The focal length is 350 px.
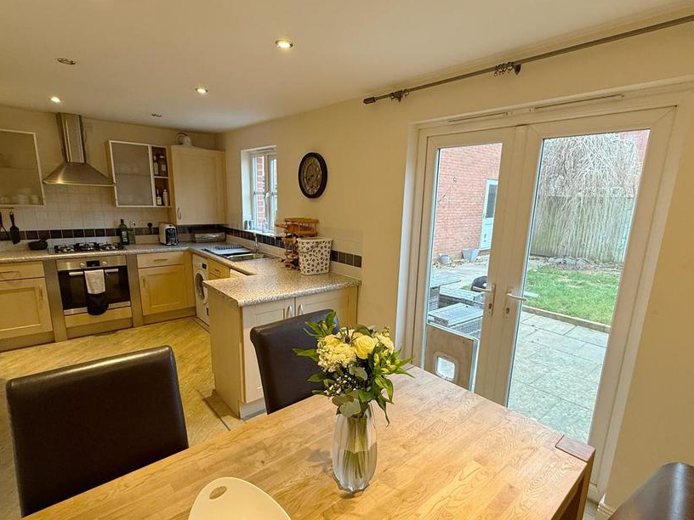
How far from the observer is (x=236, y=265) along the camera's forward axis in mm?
3257

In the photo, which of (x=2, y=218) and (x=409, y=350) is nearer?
(x=409, y=350)

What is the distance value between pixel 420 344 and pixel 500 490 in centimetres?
164

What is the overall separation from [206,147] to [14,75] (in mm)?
2319

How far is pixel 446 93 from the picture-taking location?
214 cm

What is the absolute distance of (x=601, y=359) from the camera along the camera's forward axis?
1.73m

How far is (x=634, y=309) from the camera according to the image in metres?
1.58

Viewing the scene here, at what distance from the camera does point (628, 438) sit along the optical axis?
5.04 feet

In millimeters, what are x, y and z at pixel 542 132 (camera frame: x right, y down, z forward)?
(1025, -660, 1829)

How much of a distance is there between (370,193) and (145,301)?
290 cm

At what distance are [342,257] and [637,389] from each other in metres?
2.10

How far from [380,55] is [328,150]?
1139 mm

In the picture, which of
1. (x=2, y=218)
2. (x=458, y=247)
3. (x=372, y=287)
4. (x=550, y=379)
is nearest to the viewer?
(x=550, y=379)

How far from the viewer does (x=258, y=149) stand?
4.10 m

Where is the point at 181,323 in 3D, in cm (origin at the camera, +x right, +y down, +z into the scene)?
(-193, 75, 416)

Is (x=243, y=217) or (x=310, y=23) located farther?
(x=243, y=217)

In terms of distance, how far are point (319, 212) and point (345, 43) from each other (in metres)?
1.55

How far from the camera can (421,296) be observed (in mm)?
2530

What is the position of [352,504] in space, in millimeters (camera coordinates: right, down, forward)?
(17, 647, 899)

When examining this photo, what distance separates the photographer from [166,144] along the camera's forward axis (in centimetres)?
449

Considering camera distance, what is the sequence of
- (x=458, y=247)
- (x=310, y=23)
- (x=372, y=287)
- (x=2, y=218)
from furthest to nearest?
(x=2, y=218)
(x=372, y=287)
(x=458, y=247)
(x=310, y=23)

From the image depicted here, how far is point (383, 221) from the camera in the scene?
260cm
